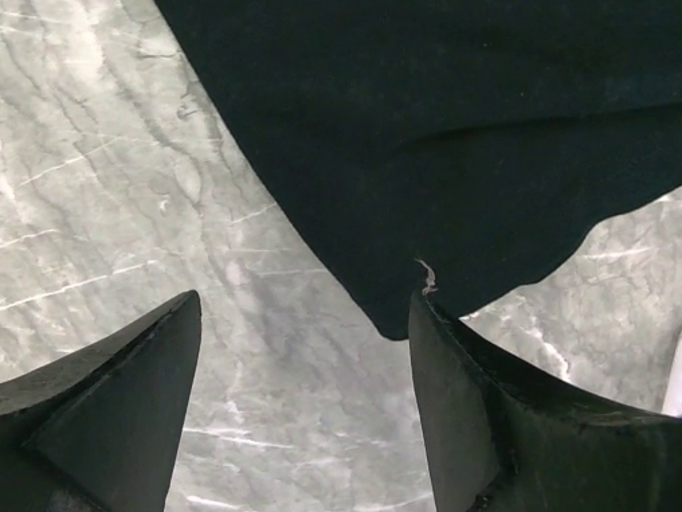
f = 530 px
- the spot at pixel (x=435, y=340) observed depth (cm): 11.3
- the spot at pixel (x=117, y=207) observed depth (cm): 17.8
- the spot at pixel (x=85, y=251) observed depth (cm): 18.4
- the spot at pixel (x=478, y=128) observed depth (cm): 17.9
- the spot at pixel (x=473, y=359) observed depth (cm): 9.7
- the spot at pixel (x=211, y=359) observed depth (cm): 21.3
